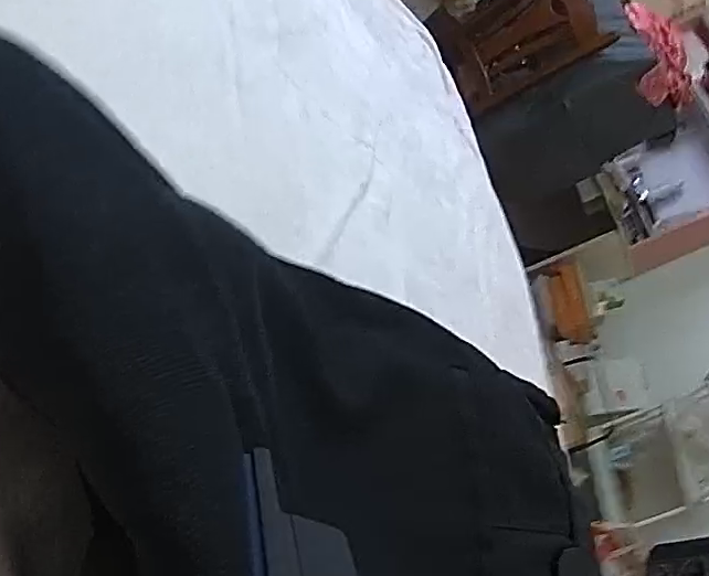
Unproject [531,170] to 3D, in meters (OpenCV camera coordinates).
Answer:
(0.578, -0.372, 2.111)

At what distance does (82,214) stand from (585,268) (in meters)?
2.509

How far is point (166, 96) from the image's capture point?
0.388 meters

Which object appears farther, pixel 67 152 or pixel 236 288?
pixel 236 288

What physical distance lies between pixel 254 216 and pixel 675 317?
2.469 meters

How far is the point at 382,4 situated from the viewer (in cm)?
114.2

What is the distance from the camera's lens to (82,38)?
331 mm

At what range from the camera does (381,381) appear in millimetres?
224

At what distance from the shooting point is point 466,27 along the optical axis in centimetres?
211.5

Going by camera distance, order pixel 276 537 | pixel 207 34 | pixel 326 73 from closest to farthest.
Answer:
pixel 276 537 < pixel 207 34 < pixel 326 73

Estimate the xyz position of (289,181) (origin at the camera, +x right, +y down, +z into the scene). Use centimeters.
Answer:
(-4.7, -7.9, 50.0)

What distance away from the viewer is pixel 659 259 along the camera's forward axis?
8.377ft

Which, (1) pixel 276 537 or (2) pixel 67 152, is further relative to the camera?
(2) pixel 67 152

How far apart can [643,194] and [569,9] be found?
100.6cm

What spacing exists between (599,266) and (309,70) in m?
2.073

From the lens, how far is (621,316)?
2.578 meters

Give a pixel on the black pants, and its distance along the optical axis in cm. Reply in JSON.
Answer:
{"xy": [109, 268], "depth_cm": 14.7}

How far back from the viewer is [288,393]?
18.9 cm
